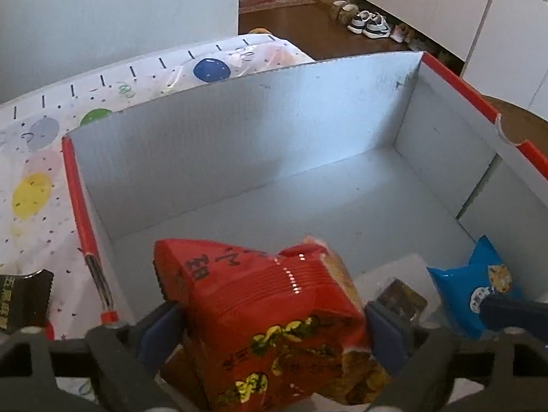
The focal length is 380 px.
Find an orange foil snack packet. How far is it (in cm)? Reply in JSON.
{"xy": [276, 328], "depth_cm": 12.3}
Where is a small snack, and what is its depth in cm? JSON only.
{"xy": [6, 303], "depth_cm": 20.7}
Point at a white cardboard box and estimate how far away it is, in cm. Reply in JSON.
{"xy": [381, 155], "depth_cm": 34.7}
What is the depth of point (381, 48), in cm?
202.3
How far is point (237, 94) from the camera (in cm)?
23.5
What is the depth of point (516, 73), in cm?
144.2
